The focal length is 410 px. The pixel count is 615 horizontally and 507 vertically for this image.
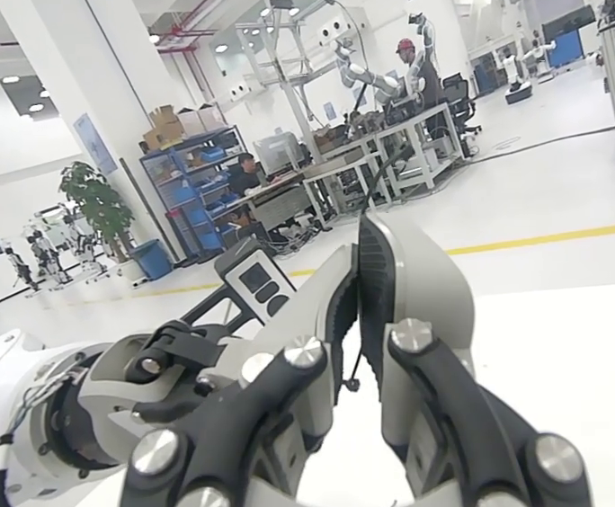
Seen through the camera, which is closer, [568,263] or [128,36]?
[568,263]

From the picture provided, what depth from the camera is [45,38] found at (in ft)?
12.708

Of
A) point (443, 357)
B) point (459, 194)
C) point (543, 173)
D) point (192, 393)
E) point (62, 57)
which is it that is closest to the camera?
point (443, 357)

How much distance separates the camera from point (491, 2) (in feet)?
17.703

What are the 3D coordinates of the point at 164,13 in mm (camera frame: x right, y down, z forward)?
(-2145, -3741, 6394)

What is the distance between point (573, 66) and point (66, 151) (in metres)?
7.824

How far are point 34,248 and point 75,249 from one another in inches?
24.76

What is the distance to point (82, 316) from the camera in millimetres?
4681

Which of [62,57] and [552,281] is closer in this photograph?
[552,281]

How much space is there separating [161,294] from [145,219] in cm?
81.8

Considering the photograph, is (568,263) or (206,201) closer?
(568,263)

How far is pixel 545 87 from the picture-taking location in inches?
216.49

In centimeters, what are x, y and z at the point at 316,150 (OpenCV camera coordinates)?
(13.4, -108.8, 419.8)

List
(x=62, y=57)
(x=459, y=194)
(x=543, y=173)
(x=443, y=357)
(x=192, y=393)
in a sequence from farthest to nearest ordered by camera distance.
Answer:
(x=62, y=57) → (x=459, y=194) → (x=543, y=173) → (x=192, y=393) → (x=443, y=357)

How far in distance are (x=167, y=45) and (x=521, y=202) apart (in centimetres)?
614.0

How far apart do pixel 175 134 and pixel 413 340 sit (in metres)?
4.503

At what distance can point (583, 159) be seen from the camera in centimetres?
294.6

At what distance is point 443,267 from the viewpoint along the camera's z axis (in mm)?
107

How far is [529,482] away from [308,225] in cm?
406.2

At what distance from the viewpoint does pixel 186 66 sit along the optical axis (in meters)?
6.580

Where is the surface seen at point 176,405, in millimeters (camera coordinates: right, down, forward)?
(-52, 63, 176)

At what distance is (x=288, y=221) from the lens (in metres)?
4.230

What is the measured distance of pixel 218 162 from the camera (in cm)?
440.6
